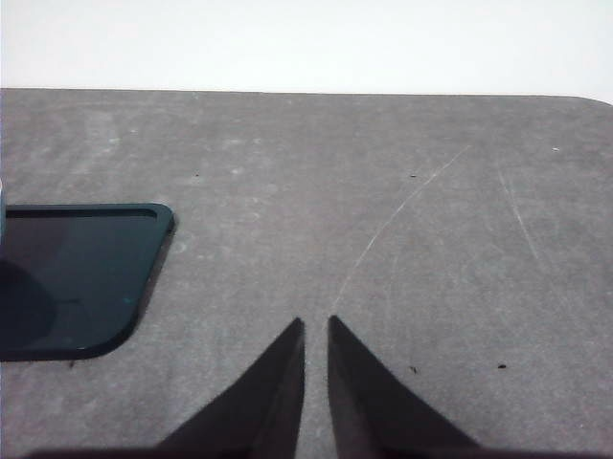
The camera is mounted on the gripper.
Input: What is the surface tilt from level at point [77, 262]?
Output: approximately 0 degrees
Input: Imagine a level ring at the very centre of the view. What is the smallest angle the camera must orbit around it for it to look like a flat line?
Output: approximately 34 degrees
